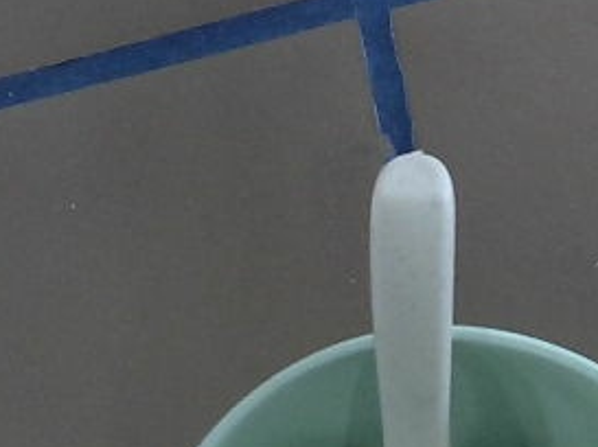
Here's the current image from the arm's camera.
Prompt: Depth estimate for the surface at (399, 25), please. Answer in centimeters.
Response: 28.8 centimeters

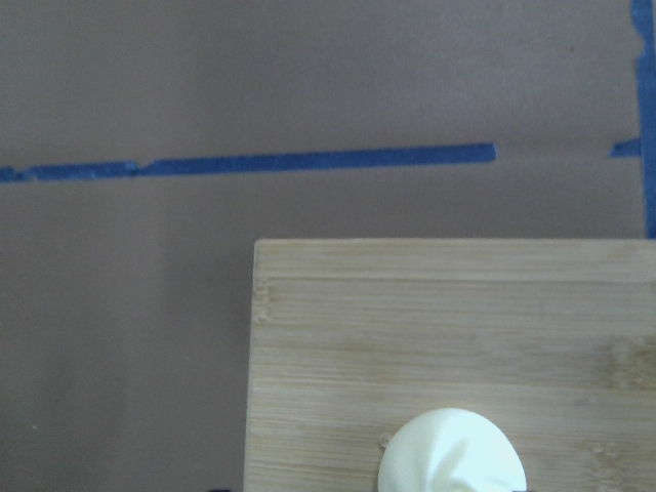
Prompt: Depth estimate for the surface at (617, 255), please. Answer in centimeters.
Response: 21.1 centimeters

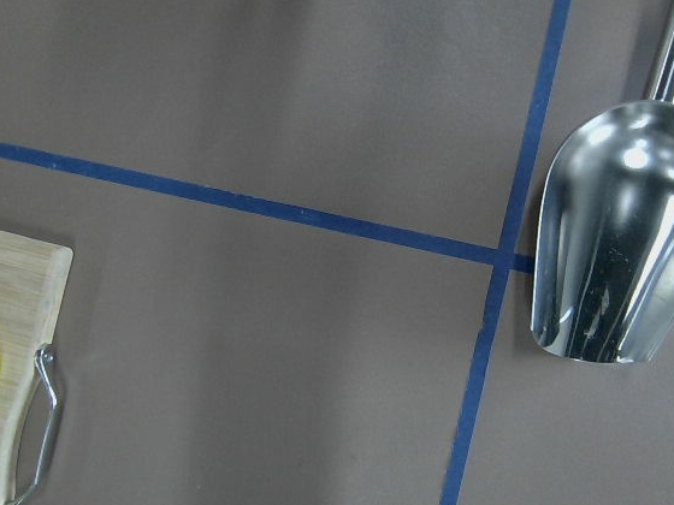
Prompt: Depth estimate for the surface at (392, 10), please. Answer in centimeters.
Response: 34.4 centimeters

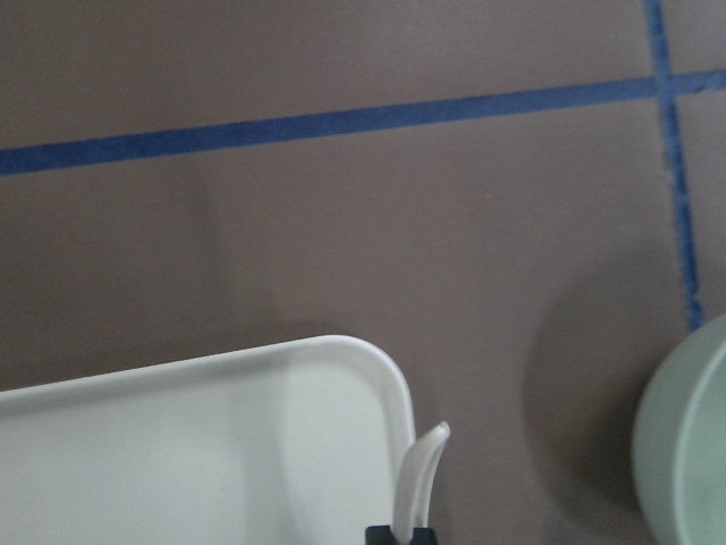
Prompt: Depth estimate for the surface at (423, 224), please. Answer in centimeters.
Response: 25.1 centimeters

